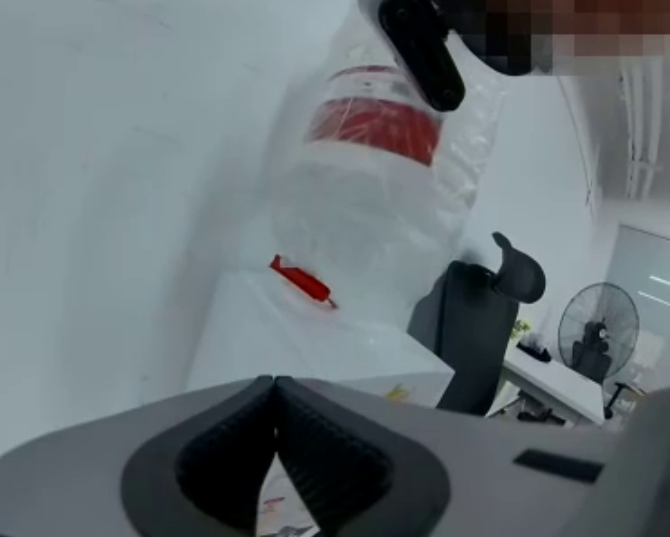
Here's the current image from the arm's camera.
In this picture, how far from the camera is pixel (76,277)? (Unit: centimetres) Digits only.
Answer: 28.1
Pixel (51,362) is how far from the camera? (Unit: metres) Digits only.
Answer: 0.283
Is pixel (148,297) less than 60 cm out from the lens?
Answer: Yes.
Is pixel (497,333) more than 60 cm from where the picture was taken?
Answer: Yes.
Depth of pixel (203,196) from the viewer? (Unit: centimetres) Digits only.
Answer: 35.6
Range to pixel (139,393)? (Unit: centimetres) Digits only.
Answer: 39.0
